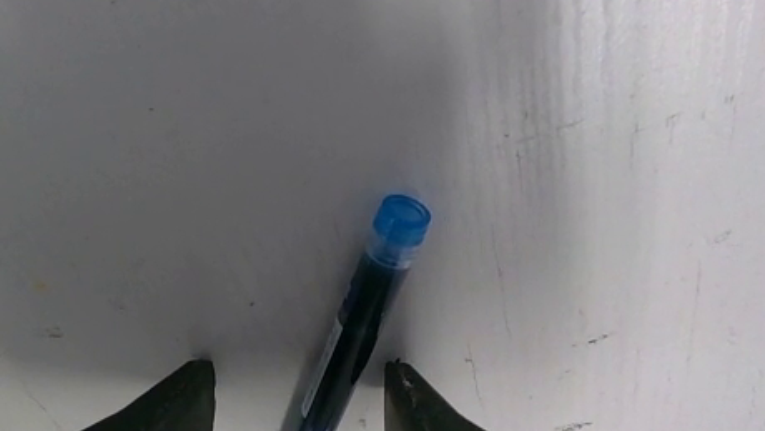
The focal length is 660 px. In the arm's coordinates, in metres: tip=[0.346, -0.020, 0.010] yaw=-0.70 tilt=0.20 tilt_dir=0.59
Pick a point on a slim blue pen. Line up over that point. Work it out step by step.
Slim blue pen: pixel (350, 345)
Where the gripper would land: (296, 372)
Offset right in the image ≈ 0.012 m
Offset up in the image ≈ 0.012 m
Image right, in the arm's axes = (cos(yaw), sin(yaw)) = (cos(-0.70), sin(-0.70)) = (0.765, -0.644)
Image up, in the arm's axes = (-sin(yaw), cos(yaw)) = (0.644, 0.765)
Move = offset right · image right + offset up · image up = 0.012 · (0.765, -0.644) + 0.012 · (0.644, 0.765) = (0.017, 0.001) m
Target = tip + move = (0.346, -0.020) + (0.017, 0.001) = (0.363, -0.019) m
Length of the move = √(0.017² + 0.001²) = 0.017 m
Lined up to begin with (within 0.02 m)? 0.017 < 0.02, so yes
